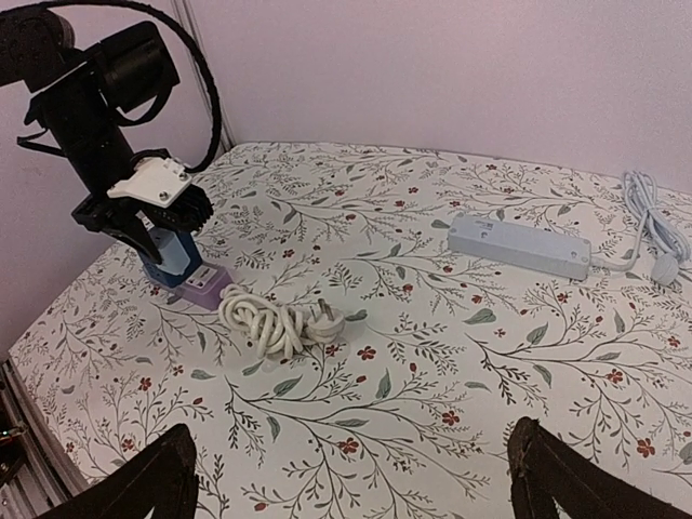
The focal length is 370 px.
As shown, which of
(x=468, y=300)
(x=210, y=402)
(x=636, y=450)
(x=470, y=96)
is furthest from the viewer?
(x=470, y=96)

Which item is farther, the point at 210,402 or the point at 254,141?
the point at 254,141

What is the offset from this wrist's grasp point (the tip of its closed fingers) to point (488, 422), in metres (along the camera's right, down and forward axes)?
(0.116, 0.085, 0.178)

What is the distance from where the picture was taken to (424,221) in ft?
1.608

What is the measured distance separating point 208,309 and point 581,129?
1.986 ft

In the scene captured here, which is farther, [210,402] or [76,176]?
[76,176]

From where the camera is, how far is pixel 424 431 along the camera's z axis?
0.912 feet

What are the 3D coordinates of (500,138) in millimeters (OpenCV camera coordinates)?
(257, -200, 564)

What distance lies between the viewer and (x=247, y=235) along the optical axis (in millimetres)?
545

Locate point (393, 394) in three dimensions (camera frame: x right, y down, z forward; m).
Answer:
(0.040, 0.122, 0.312)

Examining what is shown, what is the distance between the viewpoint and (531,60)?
451mm

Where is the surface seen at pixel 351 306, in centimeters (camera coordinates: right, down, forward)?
(0.5, 5.4, 40.0)

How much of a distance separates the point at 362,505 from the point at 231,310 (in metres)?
0.234

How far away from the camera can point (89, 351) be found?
41.3 centimetres

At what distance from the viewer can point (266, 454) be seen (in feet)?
0.935

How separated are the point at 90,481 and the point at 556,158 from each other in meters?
0.779

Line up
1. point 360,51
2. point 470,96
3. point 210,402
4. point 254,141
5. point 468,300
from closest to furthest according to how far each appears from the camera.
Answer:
point 210,402 < point 468,300 < point 470,96 < point 360,51 < point 254,141

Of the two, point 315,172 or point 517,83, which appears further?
point 315,172

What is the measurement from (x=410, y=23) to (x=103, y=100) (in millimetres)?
468

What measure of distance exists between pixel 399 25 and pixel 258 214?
0.388 meters

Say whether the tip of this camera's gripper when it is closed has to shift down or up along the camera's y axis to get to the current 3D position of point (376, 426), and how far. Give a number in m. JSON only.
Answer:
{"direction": "down", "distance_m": 0.091}

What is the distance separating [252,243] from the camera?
524mm

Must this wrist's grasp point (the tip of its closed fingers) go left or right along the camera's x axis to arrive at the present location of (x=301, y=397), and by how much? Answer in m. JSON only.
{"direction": "left", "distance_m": 0.044}

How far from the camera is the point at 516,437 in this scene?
89 millimetres

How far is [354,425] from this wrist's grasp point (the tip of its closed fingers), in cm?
22.2

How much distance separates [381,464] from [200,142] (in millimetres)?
813

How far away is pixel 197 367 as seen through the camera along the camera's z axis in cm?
37.1
